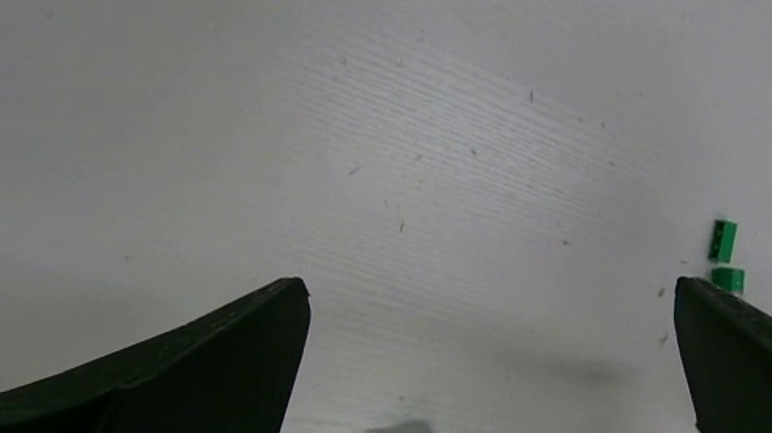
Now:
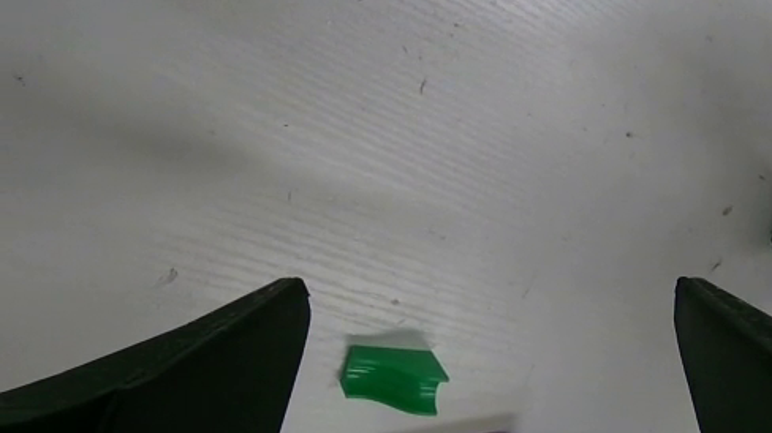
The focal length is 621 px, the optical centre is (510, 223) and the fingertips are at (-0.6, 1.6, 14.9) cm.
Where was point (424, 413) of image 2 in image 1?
out of view
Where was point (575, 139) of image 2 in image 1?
[523, 251]
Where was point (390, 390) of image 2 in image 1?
out of view
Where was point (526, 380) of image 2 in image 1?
out of view
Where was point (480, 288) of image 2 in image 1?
[468, 379]
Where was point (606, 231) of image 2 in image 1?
[563, 322]
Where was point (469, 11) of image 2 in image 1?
[428, 171]
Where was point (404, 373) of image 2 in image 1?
out of view
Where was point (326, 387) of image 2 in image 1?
out of view
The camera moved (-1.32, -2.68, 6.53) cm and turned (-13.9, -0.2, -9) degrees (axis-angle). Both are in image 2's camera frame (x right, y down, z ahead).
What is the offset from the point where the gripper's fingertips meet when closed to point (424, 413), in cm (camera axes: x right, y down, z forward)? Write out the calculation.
Match in image 1: out of view, so can't triangulate
Depth by eye ≈ 21.9 cm
Right of the camera = (x - centre x) * depth / focal length = (424 - 510) * 21.9 / 621 = -3.0 cm
Down from the camera = (y - centre y) * depth / focal length = (413 - 223) * 21.9 / 621 = 6.7 cm
Offset = (right, down, depth) - fingertips = (-3.0, 6.7, 21.9) - (-0.6, 1.6, 14.9) = (-2.4, 5.1, 7.0) cm
Would closing now pinch that exact spot? no
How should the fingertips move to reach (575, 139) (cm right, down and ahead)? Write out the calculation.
Match in image 1: (523, 251)
Lens distortion: small
With the camera's turn undone = (523, 251) rotated by (13.9, 0.2, 9) degrees = (533, 101)
Shift in x = 533 - 575 = -42 px
Pixels from centre = 533 - 510 = 23 px
Depth = (focal length * move right - pixels from centre * move ahead) / shift = (621 * (-1.32) - 23 * 6.53) / (-42) = (-819.72 - 150.19) / (-42) = -969.91 / (-42) = 23.1 cm
Right of the camera = (x - centre x) * depth / focal length = (575 - 510) * 23.1 / 621 = 2.4 cm
Down from the camera = (y - centre y) * depth / focal length = (139 - 223) * 23.1 / 621 = -3.1 cm
Offset = (right, down, depth) - fingertips = (2.4, -3.1, 23.1) - (-0.6, 1.6, 14.9) = (3.0, -4.7, 8.2) cm
Would closing now pinch that exact spot? no
